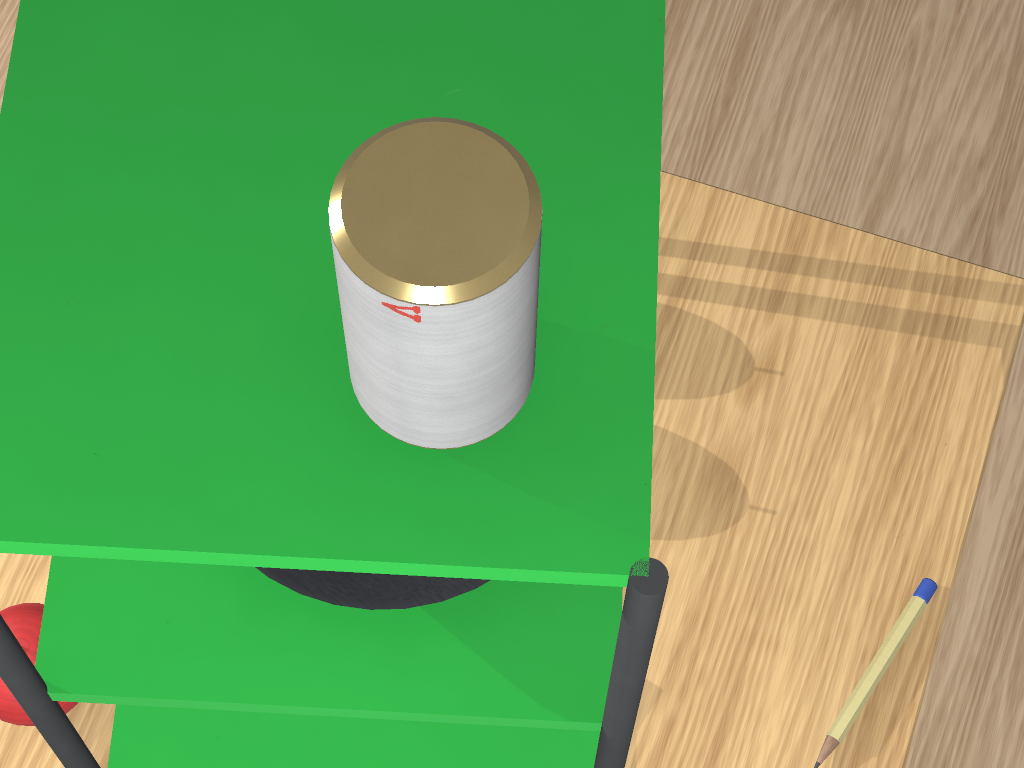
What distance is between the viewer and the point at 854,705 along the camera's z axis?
131.2 centimetres

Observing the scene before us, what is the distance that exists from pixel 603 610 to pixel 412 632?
83 mm

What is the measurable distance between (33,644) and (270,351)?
551mm

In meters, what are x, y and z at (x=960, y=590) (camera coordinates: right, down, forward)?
(0.461, 0.212, 2.213)

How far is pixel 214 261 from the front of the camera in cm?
78.9

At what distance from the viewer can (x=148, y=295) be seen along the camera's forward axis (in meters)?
0.783

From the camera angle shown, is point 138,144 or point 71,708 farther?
point 71,708

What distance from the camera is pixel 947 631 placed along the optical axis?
219.5cm

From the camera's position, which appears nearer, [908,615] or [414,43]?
[414,43]

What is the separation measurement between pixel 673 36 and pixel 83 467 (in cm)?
181.7

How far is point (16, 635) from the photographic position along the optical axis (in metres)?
1.265

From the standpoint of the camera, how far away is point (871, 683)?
131.8 cm

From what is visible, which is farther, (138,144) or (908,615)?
(908,615)

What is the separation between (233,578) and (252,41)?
0.801 ft

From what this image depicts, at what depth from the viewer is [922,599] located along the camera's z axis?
1.341m

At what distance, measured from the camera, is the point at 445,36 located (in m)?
0.831

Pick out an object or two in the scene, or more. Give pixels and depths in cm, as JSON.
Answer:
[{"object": "can", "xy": [438, 279], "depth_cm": 65.0}]

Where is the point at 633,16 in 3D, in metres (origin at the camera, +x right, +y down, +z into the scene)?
(0.047, -0.143, 0.835)
